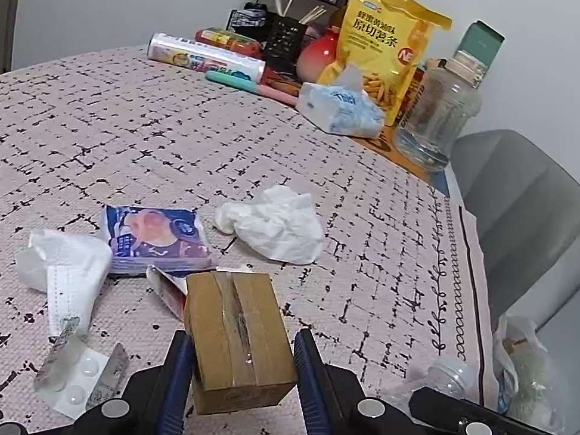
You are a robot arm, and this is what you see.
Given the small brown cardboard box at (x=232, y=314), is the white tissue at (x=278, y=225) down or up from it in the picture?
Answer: Up
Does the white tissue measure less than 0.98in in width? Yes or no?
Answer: No
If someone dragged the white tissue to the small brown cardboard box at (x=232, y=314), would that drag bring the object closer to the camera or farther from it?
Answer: Closer
